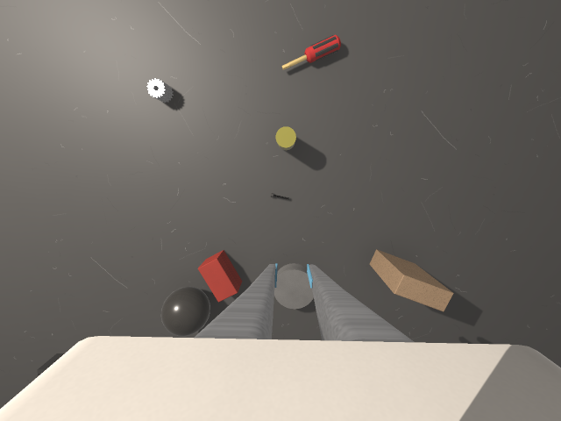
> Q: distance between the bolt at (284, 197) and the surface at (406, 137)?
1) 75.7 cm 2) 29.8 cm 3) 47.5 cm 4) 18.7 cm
4
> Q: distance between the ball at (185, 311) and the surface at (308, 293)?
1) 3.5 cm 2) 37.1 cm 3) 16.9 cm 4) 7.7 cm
3
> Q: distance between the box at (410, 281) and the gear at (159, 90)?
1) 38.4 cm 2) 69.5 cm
1
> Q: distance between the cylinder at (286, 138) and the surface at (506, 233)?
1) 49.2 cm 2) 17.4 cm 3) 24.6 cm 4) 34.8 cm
4
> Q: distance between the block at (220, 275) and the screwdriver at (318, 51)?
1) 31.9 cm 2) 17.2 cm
1
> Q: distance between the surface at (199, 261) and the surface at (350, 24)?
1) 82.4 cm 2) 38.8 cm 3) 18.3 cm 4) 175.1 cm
2
